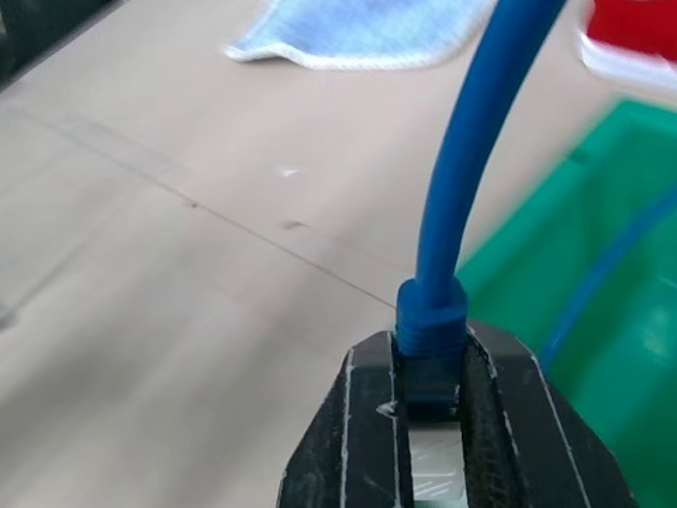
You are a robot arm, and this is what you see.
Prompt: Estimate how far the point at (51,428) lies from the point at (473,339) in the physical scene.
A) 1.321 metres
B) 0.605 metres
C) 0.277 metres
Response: C

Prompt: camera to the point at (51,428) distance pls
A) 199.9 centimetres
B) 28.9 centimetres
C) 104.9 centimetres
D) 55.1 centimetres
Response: B

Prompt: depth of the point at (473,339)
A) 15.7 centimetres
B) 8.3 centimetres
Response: B

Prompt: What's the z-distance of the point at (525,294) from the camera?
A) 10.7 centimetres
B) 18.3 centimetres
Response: B

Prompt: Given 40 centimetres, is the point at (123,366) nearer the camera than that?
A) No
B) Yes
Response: B

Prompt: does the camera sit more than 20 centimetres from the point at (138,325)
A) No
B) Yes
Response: B

